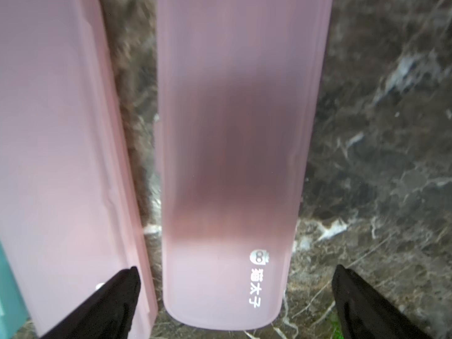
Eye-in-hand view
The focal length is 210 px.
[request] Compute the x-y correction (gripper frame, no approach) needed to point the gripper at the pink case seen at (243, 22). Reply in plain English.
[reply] Lining the jaws up with the pink case seen at (243, 22) requires a translation of 0.4 centimeters to the right and 9.7 centimeters up.
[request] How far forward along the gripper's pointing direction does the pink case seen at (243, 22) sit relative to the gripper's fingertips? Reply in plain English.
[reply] Ignoring sideways offset, the pink case seen at (243, 22) is ahead of the fingertips along the tool axis by 6.1 centimeters.
